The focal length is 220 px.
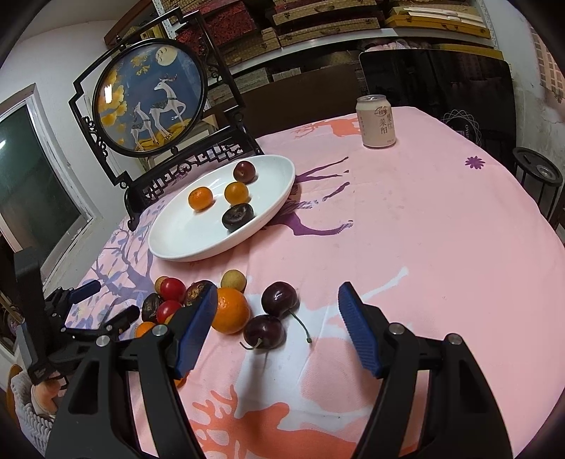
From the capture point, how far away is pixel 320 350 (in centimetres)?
14.2

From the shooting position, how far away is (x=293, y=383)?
0.128 m

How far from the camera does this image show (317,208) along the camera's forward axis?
26.8 centimetres

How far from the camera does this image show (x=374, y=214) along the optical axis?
0.735 ft

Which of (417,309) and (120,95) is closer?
(417,309)

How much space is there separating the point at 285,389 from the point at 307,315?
65 mm

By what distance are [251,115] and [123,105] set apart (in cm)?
83.3

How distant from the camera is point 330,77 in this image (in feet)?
2.844

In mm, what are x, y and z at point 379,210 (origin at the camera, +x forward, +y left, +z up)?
(226, -111, 23)

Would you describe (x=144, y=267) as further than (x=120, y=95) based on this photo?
No

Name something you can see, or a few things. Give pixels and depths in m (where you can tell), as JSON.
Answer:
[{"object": "orange", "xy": [230, 311], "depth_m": 0.161}, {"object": "black stand", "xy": [152, 102], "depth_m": 0.383}, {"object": "drink can", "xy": [376, 121], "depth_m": 0.304}, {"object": "white woven basket", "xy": [31, 416]}, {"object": "white plate", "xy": [169, 247], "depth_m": 0.305}]

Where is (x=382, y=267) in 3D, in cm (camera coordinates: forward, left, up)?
(17.4, -9.0, -3.2)

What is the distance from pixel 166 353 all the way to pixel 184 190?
15.37 inches

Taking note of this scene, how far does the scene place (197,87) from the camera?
1.314 feet

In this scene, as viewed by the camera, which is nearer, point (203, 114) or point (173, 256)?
point (173, 256)

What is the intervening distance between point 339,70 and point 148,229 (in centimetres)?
106.8

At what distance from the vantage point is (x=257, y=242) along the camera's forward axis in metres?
0.259

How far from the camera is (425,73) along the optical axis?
4.605 feet
